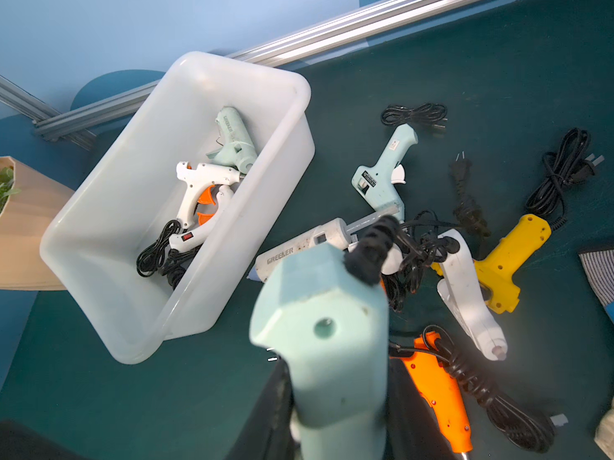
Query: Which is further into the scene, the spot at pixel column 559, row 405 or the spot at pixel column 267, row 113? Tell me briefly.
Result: That's the spot at pixel column 267, row 113.
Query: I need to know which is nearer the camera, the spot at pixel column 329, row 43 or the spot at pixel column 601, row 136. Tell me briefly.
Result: The spot at pixel column 601, row 136.
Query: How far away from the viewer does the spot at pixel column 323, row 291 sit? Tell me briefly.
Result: That's 6.6 cm.
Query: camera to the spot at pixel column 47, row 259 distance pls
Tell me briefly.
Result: About 44.6 cm.
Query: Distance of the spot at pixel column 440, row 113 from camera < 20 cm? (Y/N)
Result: N
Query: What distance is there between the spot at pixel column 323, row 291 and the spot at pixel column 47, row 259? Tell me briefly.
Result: The distance is about 54.2 cm.
